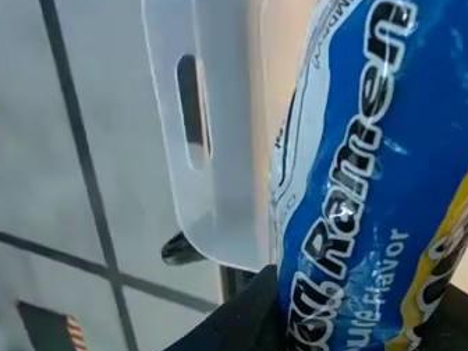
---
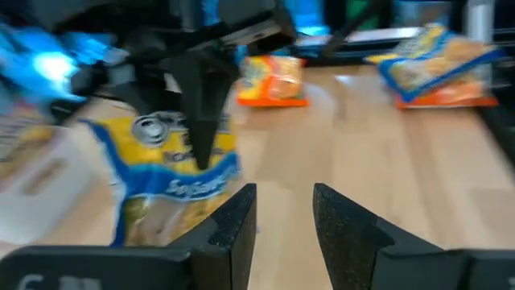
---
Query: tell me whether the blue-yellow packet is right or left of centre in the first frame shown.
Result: Right
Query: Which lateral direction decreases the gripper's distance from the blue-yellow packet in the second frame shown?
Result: Left
